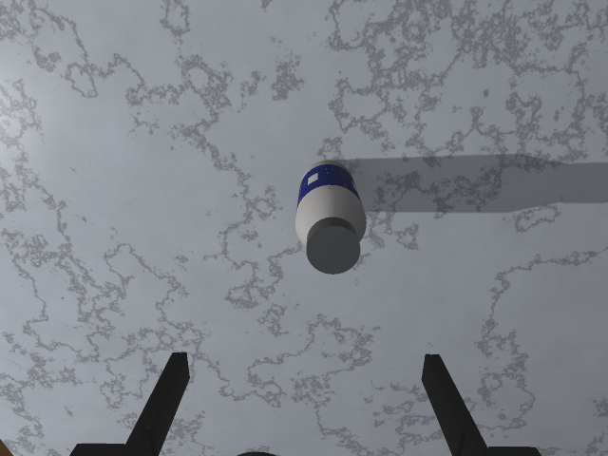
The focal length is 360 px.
Centering the tool tip on the bottle calls for a sideways translation of 1.4 centimeters to the right.
The straight-line distance between the gripper tips and the point at 247,34 is 23.6 centimeters.
The gripper's remaining advance to be level with the bottle is 7.1 centimeters.
The gap from the gripper tips to the point at 338,31 is around 23.3 centimeters.
Counting only the direction the gripper points, the point at 486,142 is ahead of the jaw tips by 17.7 centimeters.
To grasp the point at 486,142, the jaws have to slide right.
